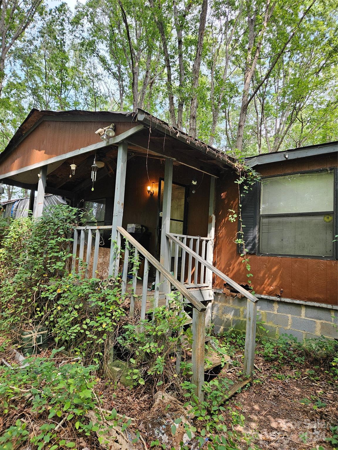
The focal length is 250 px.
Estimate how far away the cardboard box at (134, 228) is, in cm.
591.8
